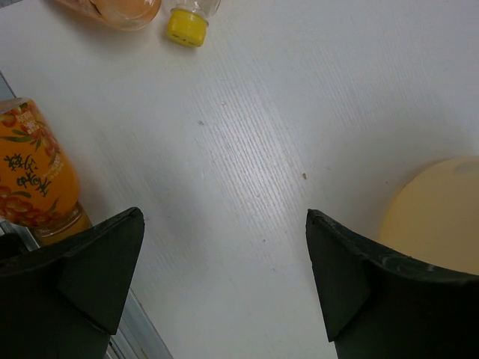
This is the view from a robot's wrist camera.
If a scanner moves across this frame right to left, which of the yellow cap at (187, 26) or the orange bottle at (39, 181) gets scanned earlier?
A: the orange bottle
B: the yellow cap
B: the yellow cap
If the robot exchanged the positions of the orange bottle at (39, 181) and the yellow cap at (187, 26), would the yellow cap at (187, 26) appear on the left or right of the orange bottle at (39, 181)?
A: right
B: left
B: left
